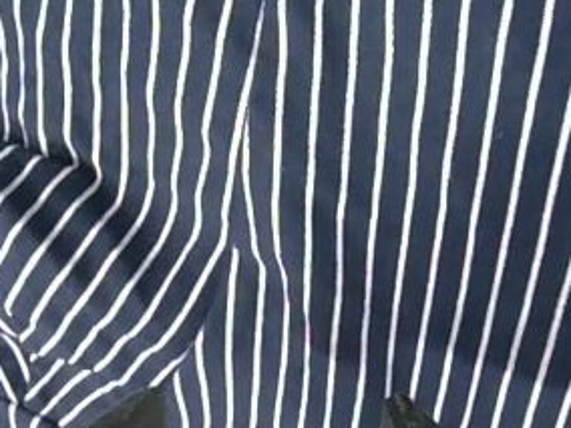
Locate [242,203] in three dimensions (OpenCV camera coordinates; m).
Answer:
(-0.009, -0.002, 0.160)

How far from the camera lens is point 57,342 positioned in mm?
195

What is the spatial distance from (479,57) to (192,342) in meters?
0.09

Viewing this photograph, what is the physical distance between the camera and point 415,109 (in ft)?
0.45

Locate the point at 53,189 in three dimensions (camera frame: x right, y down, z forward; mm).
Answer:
(-52, -5, 179)

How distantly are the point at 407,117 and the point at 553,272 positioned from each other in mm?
39

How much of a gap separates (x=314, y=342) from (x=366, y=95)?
5.8cm

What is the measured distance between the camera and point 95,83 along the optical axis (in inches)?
6.39

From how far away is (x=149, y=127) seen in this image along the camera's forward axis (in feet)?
0.53

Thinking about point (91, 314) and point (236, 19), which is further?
point (91, 314)

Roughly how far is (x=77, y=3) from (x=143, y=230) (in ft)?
0.16

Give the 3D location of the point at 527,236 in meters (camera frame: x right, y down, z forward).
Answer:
(0.043, 0.004, 0.141)

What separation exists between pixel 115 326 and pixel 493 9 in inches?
4.39

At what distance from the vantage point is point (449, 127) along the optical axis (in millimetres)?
137

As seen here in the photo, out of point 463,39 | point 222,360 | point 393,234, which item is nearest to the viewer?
point 463,39

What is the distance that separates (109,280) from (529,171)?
9.7 cm

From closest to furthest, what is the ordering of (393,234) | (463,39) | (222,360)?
(463,39) → (393,234) → (222,360)

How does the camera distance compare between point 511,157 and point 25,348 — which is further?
point 25,348

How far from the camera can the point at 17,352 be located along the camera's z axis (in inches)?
8.06

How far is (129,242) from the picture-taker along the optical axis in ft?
0.58

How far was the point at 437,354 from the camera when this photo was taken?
0.532 feet

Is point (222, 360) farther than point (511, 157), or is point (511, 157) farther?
point (222, 360)

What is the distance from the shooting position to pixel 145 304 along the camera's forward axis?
18.2 cm
